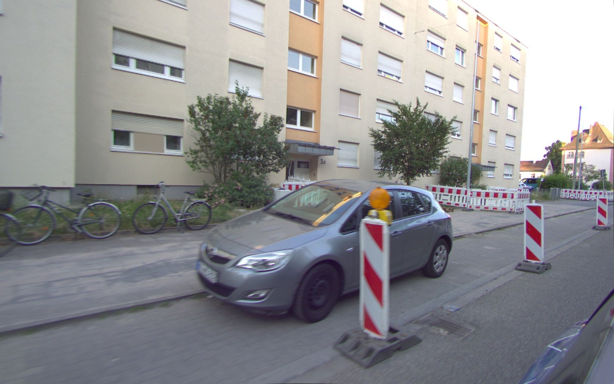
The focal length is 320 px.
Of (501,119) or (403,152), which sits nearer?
(403,152)

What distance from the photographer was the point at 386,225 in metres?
4.19

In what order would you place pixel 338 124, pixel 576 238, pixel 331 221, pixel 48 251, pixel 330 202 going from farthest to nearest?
1. pixel 338 124
2. pixel 576 238
3. pixel 48 251
4. pixel 330 202
5. pixel 331 221

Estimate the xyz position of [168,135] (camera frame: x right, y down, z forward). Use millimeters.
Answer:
(-5402, -2031, 12769)

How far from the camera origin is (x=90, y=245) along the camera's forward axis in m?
5.79

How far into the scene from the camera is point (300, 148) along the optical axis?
14544mm

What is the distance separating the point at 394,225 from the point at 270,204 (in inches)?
71.4

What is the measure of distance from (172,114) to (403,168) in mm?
10780

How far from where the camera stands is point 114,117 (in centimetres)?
1123

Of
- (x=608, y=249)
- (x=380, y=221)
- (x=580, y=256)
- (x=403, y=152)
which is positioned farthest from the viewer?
(x=403, y=152)

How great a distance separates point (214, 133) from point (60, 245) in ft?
26.0

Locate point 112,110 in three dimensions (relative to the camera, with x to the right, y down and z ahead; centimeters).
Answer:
(-671, -264, 1117)

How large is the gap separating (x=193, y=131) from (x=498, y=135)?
28.0 metres

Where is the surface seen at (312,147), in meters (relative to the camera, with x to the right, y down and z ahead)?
(0.46, -1.86, 14.96)

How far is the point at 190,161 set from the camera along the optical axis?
11183mm

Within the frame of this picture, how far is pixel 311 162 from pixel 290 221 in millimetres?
13344

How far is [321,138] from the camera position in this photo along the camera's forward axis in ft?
54.9

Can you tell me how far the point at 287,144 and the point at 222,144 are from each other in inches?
176

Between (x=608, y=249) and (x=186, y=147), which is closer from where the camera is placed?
(x=608, y=249)

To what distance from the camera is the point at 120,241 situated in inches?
247

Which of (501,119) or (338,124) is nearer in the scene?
(338,124)

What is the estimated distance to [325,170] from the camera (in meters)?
17.0

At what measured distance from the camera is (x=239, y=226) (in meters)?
3.84
